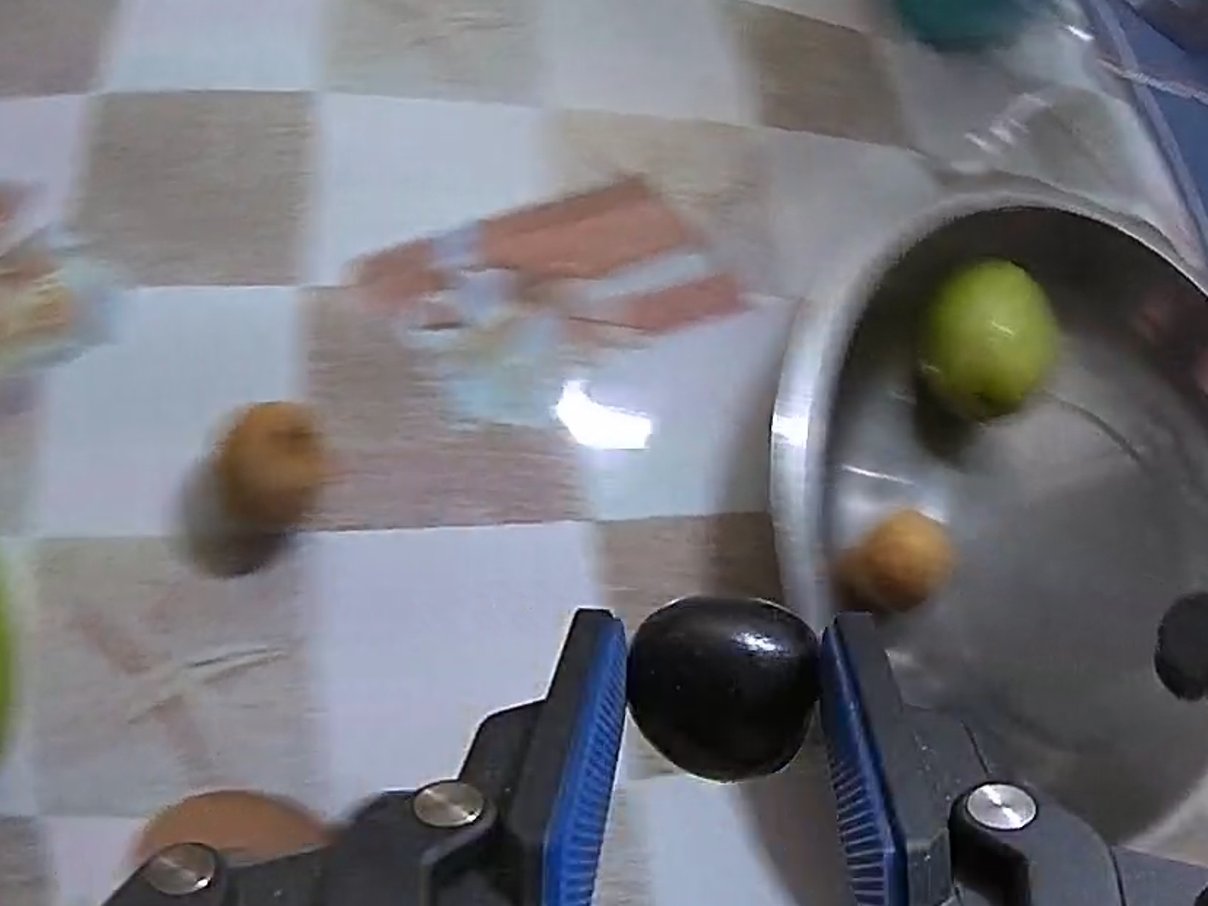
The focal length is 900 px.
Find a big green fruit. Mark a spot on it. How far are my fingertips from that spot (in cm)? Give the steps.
Where the fingertips would meet: at (709, 632), depth ≈ 13.1 cm
Big green fruit: at (985, 349), depth ≈ 23.6 cm
Forward = object depth - fingertip depth = 23.6 - 13.1 = 10.5 cm
Right of the fingertips ≈ 7.5 cm
Down from the fingertips ≈ -4.8 cm
Distance = sqrt(forward^2 + right^2 + down^2) = sqrt(10.5^2 + 7.5^2 + (-4.8)^2) = 13.8 cm
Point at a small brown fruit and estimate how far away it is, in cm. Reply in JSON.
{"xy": [270, 455], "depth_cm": 16.2}
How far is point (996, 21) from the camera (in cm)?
33.0
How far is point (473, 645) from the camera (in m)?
0.185
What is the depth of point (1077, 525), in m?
0.264
